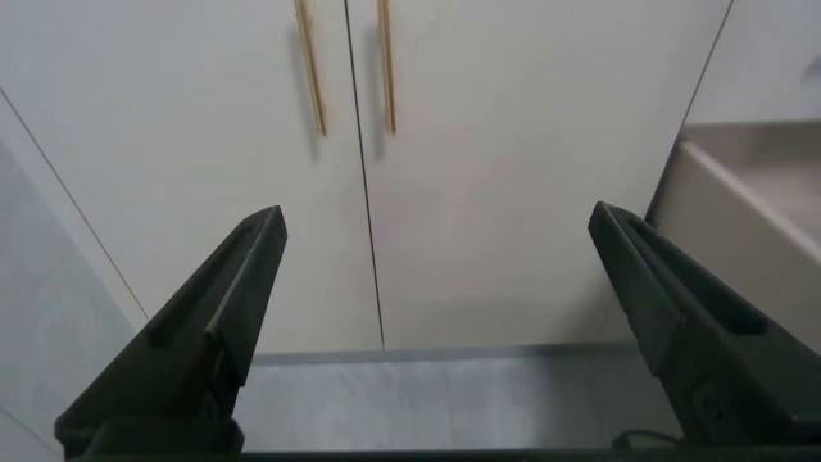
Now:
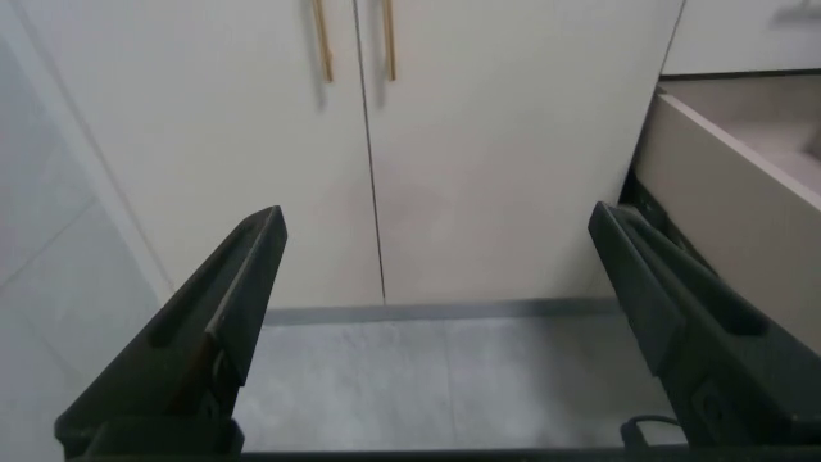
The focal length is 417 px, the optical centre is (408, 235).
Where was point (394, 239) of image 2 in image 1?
[393, 286]
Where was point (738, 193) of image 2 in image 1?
[771, 266]
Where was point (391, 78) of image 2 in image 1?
[391, 130]
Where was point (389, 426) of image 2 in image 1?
out of view
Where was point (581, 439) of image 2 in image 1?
out of view
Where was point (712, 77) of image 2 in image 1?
[738, 125]
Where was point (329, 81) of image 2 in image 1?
[322, 133]
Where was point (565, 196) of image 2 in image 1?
[575, 245]
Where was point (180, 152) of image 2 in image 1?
[162, 202]
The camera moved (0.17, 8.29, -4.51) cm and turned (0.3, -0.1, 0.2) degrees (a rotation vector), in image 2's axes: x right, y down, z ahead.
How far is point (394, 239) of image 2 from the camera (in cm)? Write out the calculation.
Match in image 1: (393, 286)
Lens distortion: small
With the camera's turn undone = (393, 286) rotated by (-0.3, 0.1, -0.2) degrees = (394, 288)
Parallax in y = 288 − 239 = 49 px
Pixels from centre = 288 − 235 = 53 px
Depth = (focal length × move down − pixels from centre × move ahead) ÷ parallax = (417 × 8.29 − 53 × (-4.51)) ÷ 49 = (3456.93 − (-239.03)) ÷ 49 = 3695.96 ÷ 49 = 75.4 cm
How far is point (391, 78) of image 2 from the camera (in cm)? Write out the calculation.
Match in image 1: (391, 130)
Lens distortion: small
With the camera's turn undone = (391, 130) rotated by (-0.3, 0.1, -0.2) degrees = (391, 132)
Parallax in y = 132 − 78 = 54 px
Pixels from centre = 132 − 235 = -103 px
Depth = (focal length × move down − pixels from centre × move ahead) ÷ parallax = (417 × 8.29 − (-103) × (-4.51)) ÷ 54 = (3456.93 − 464.53) ÷ 54 = 2992.4 ÷ 54 = 55.4 cm
